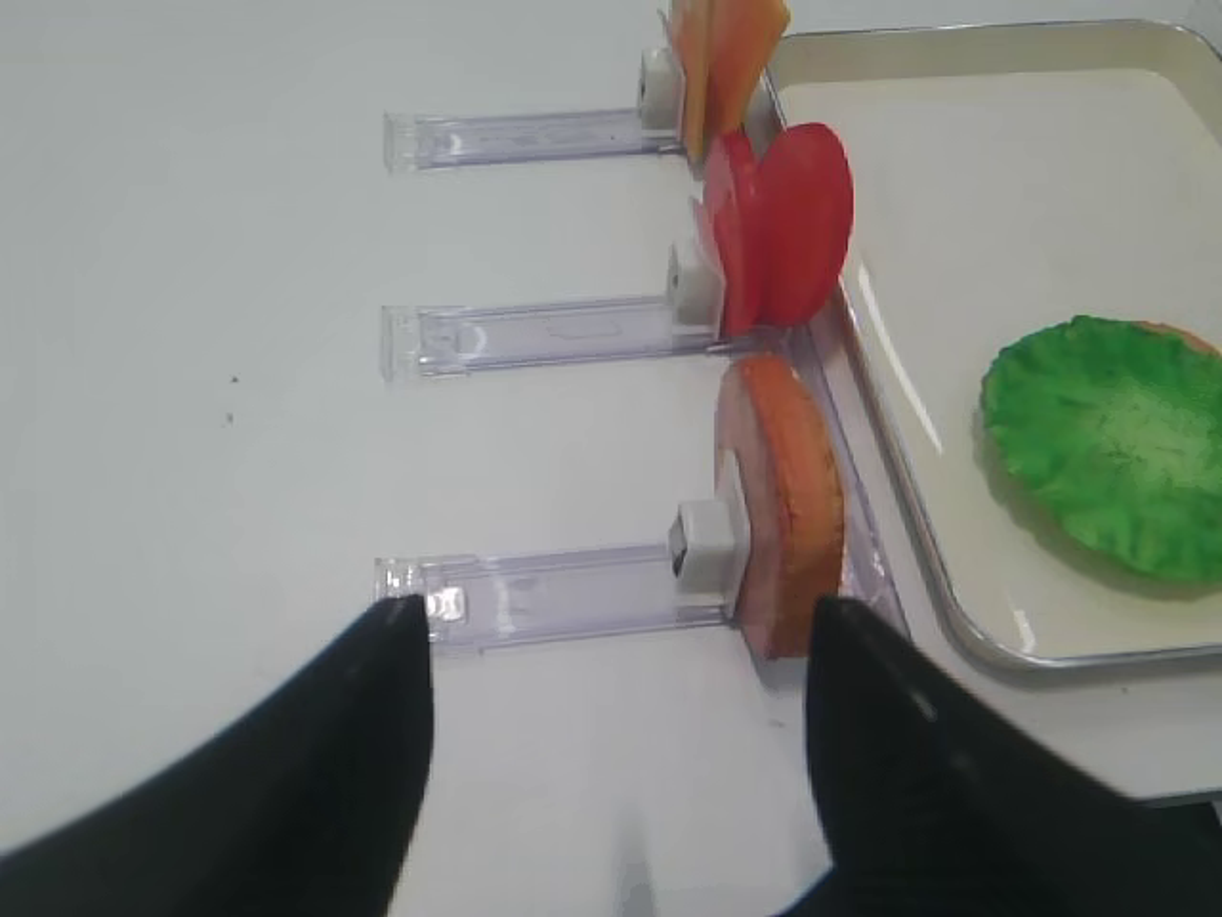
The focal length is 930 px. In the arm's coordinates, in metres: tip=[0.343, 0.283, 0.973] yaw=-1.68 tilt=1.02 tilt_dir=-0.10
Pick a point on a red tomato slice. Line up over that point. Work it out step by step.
Red tomato slice: at (804, 176)
Spot straight below the gripper: (628, 912)
Gap right in the picture ≈ 0.073 m
Gap up in the picture ≈ 0.242 m
Picture right, in the arm's axes = (cos(yaw), sin(yaw)) = (cos(-1.68), sin(-1.68)) = (-0.109, -0.994)
Picture up, in the arm's axes = (-sin(yaw), cos(yaw)) = (0.994, -0.109)
Move = gap right * picture right + gap up * picture up = 0.073 * (-0.109, -0.994) + 0.242 * (0.994, -0.109) = (0.233, -0.099) m
Goal = tip + move = (0.343, 0.283) + (0.233, -0.099) = (0.576, 0.184) m
Distance to move = sqrt(0.233^2 + (-0.099)^2) = 0.253 m
Lined up already (within 0.02 m)? 0.253 >= 0.02, so no
